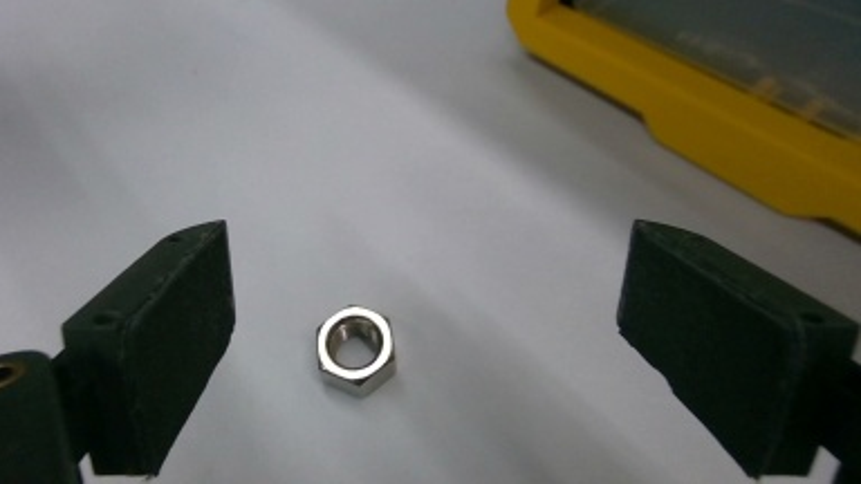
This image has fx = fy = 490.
Question: Depth reading at the nut? Use mm. Digits only.
Answer: 135

Question: Please work out how wide the nut is. Use mm. Digits only.
Answer: 19

